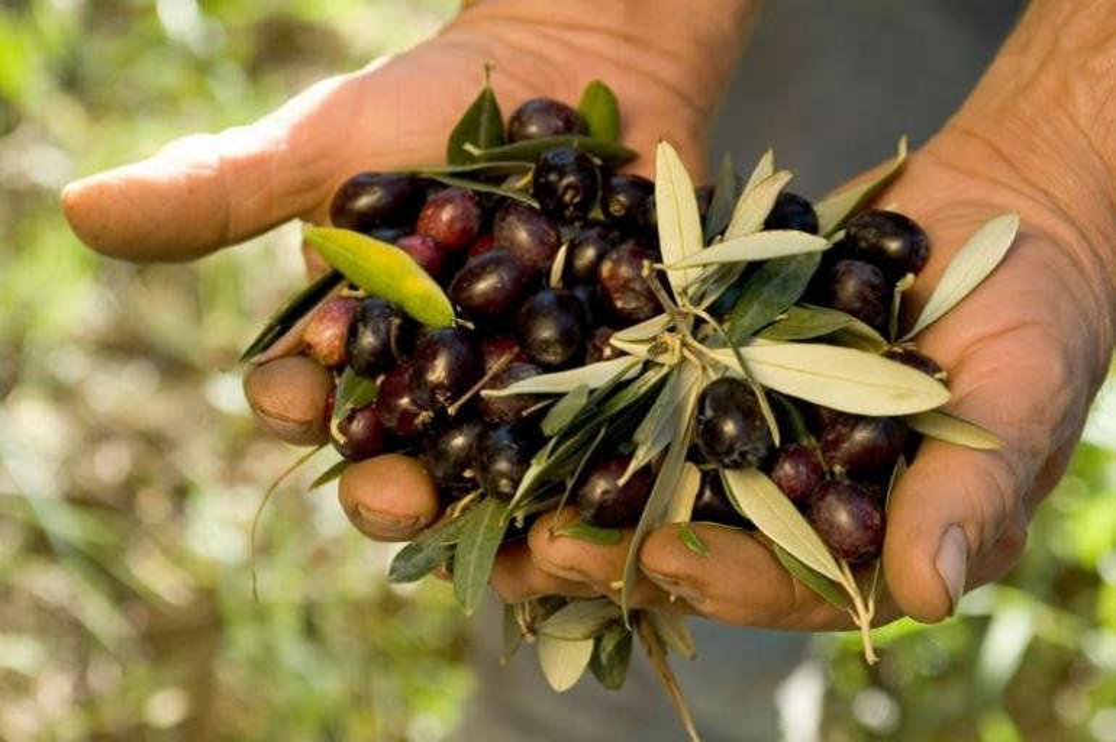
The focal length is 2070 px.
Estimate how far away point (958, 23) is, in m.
0.61
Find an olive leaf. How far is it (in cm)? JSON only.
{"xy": [661, 492], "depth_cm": 40.3}
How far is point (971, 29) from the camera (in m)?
0.61
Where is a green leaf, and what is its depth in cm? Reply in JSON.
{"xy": [838, 378], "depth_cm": 40.3}
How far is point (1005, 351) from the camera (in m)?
0.41
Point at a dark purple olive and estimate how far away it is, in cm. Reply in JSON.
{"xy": [376, 202], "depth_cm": 46.8}
